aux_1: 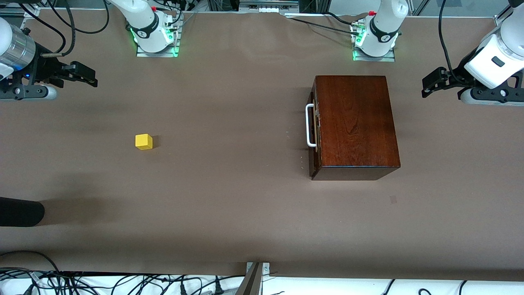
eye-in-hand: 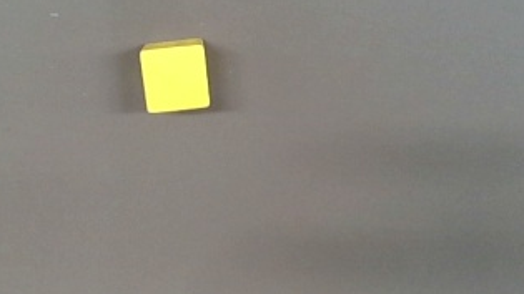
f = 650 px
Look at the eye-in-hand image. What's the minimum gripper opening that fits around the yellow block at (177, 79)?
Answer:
Roughly 5.2 centimetres
